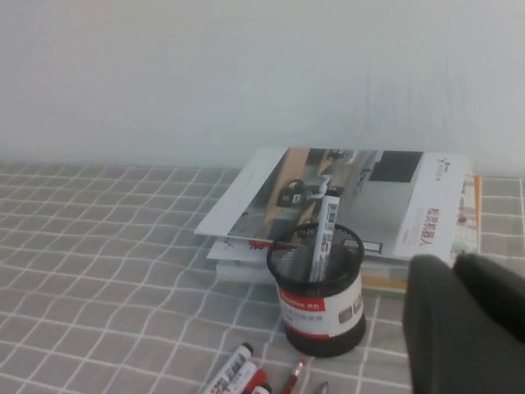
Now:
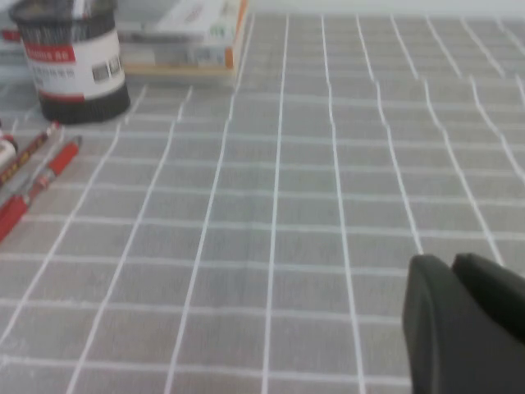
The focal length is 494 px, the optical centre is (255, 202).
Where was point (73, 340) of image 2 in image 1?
out of view
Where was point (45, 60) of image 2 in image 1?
[297, 307]
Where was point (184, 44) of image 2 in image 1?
hidden
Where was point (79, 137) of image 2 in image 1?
[326, 384]
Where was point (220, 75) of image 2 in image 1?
hidden
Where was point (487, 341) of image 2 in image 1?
on the gripper
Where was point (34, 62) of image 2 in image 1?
[286, 304]
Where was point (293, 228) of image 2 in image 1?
out of view
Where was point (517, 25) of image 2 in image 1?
out of view
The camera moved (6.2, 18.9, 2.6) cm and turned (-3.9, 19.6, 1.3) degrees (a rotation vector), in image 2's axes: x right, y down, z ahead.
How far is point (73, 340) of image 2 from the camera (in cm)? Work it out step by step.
Match in image 1: out of view, so can't triangulate
Depth by eye ≈ 27.1 cm
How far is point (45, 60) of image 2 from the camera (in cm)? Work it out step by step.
Match in image 1: (297, 307)
Lens distortion: small
Corrected for the turn = (297, 307) rotated by (3.9, -19.6, -1.3) degrees = (128, 276)
Parallax in y = 276 - 60 = 216 px
Pixels from centre = 276 - 202 = 74 px
Depth = (focal length × move down - pixels from centre × move ahead) / parallax = (494 × 18.9 - 74 × 2.6) / 216 = (9336.6 - 192.4) / 216 = 9144.2 / 216 = 42.3 cm
